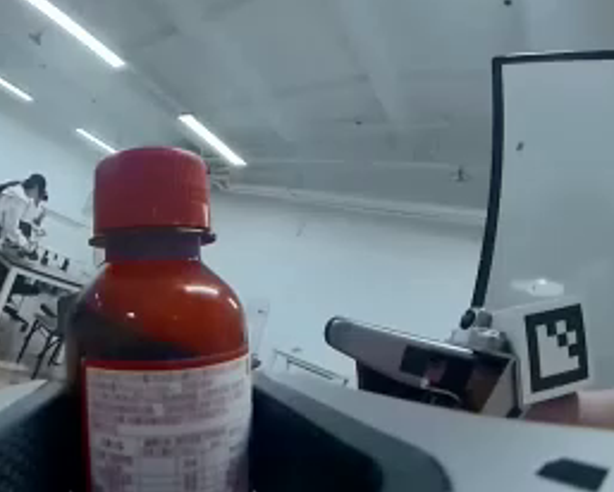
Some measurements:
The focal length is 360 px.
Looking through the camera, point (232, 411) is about 8 centimeters away.
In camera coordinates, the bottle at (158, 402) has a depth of 7 centimeters.
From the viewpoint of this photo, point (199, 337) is 7 centimeters away.
